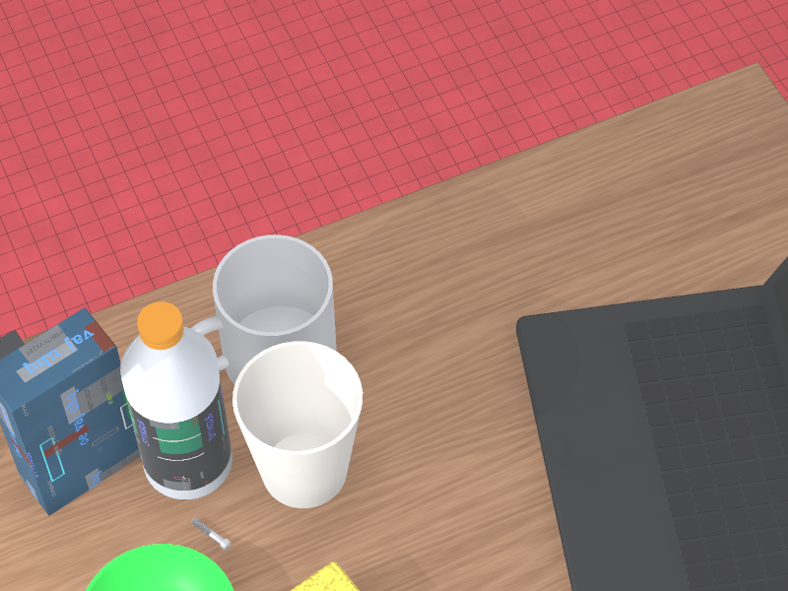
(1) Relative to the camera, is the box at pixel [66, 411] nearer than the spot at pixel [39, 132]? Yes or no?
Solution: yes
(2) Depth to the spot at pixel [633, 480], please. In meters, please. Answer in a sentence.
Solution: Looking through the camera, the spot at pixel [633, 480] is about 1.43 m away.
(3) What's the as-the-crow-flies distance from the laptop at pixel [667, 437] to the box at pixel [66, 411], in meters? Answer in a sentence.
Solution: The distance separating the laptop at pixel [667, 437] and the box at pixel [66, 411] is roughly 0.45 m.
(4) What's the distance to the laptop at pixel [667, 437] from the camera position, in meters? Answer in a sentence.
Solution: The estimated depth of the laptop at pixel [667, 437] from the camera is 1.45 m.
